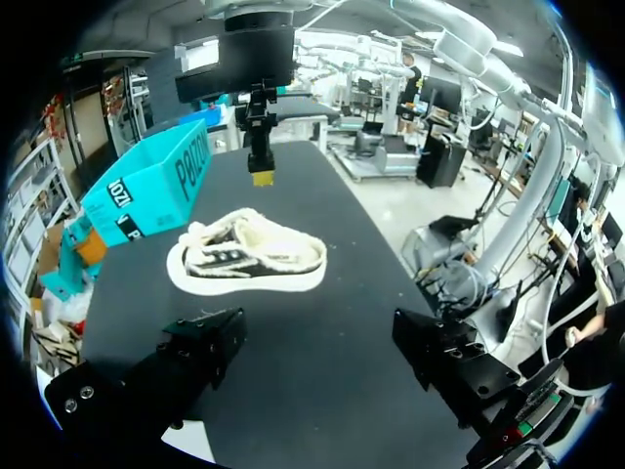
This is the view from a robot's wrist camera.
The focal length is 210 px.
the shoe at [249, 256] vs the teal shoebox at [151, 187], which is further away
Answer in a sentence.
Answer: The teal shoebox is more distant.
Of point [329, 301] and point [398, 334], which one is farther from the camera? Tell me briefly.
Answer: point [329, 301]
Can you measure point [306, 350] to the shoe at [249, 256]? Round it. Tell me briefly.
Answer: Straight line: 0.14 m.
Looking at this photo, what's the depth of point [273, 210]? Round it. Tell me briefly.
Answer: 0.43 m, roughly.
